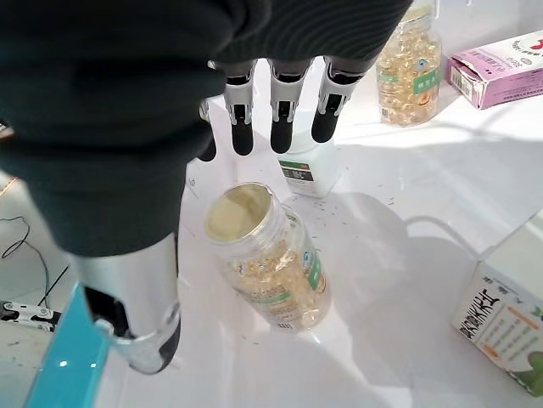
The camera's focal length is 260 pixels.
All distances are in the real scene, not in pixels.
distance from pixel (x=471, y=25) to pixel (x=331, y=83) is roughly 257 mm
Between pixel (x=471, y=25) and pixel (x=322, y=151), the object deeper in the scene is pixel (x=471, y=25).
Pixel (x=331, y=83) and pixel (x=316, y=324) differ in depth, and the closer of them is pixel (x=331, y=83).
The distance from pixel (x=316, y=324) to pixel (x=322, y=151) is 137 mm.
